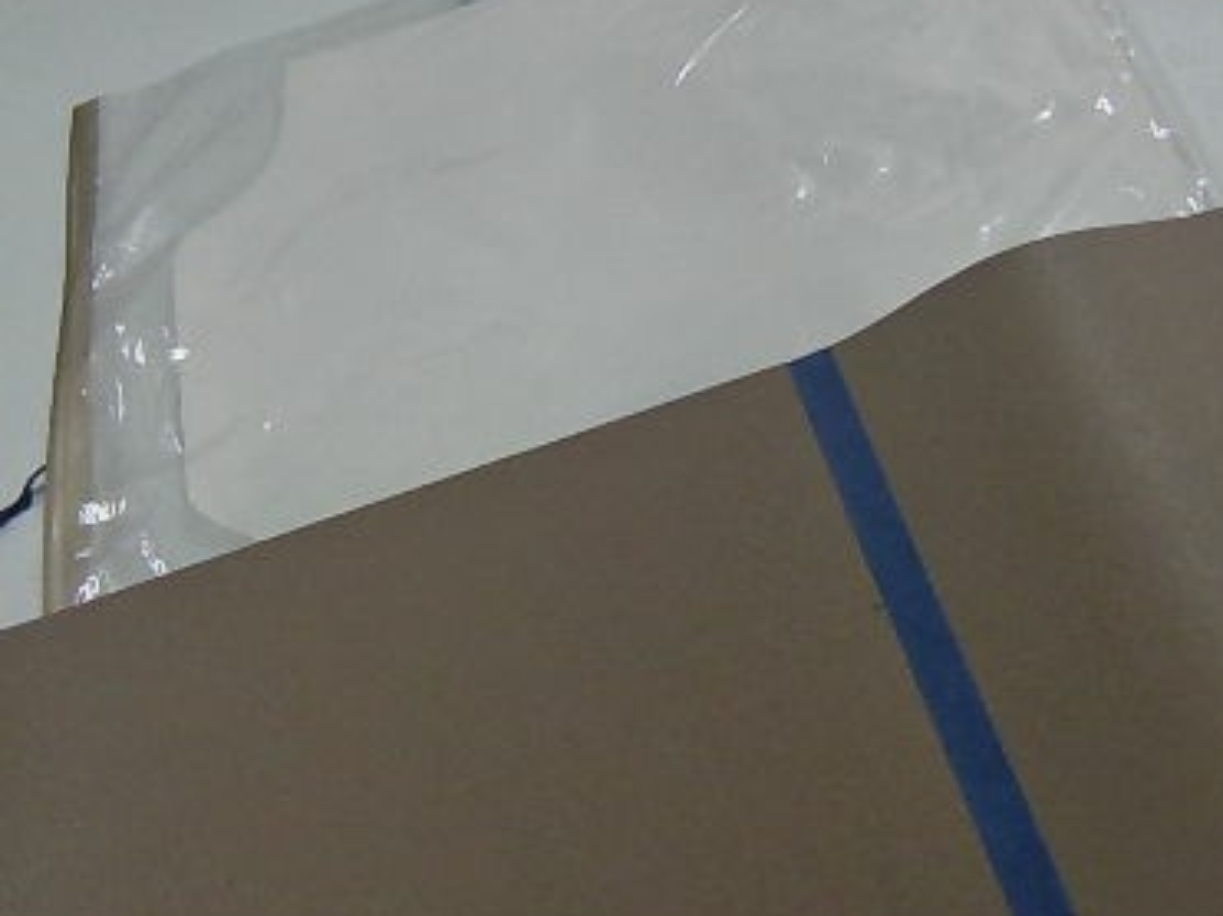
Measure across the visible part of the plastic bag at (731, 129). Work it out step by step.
Actual size ~ 37.7 cm
Opposite edges: (61, 358), (1106, 2)
Size in the image = sqrt((1106 - 61)**2 + (358 - 2)**2) = 1104 px
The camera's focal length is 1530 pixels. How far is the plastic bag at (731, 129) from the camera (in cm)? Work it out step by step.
Depth = focal length * actual size / size in the image = 1530 * 37.7 / 1104 = 52.2 cm
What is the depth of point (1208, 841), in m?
0.267
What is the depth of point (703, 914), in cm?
27.8
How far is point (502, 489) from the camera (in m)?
0.336
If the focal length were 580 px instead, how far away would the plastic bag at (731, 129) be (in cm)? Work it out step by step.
Depth = focal length * actual size / size in the image = 580 * 37.7 / 1104 = 19.8 cm
